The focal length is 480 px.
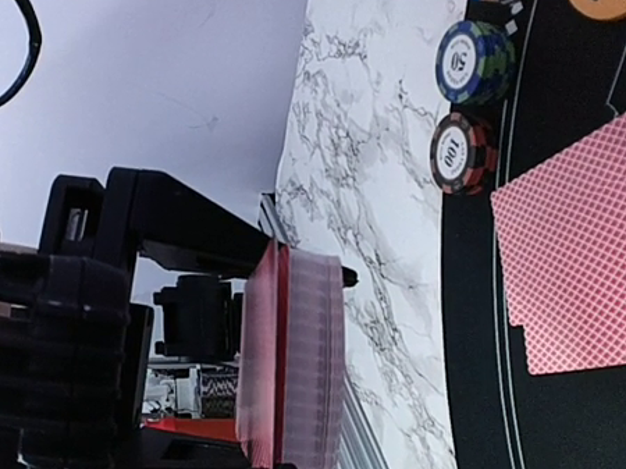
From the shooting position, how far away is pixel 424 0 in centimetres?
27.2

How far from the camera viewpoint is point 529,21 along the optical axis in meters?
0.186

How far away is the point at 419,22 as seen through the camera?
0.920ft

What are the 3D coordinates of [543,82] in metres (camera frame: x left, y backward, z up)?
(-0.099, -0.183, 0.064)

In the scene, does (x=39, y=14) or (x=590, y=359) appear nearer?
(x=590, y=359)

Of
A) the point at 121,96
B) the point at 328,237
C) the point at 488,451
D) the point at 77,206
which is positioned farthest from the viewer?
the point at 121,96

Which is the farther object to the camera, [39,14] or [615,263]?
[39,14]

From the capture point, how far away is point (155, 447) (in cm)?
14.3

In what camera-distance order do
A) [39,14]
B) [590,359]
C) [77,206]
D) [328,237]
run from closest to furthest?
[77,206], [590,359], [328,237], [39,14]

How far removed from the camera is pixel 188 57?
21.46 inches

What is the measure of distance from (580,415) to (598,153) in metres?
0.099

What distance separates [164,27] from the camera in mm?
515

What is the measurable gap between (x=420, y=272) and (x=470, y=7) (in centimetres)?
15.4

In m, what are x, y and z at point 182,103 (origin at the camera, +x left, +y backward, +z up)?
(0.163, -0.578, 0.167)

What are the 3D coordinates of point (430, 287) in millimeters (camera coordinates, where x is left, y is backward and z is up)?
(-69, -272, -30)

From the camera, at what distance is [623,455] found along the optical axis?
0.134m

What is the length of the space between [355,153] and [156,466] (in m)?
0.297

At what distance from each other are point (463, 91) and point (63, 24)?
0.488m

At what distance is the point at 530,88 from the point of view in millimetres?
190

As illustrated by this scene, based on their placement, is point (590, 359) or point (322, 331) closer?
point (322, 331)

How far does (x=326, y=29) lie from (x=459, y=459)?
1.263ft

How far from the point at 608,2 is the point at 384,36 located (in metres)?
0.203

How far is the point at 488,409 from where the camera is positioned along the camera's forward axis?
0.692ft
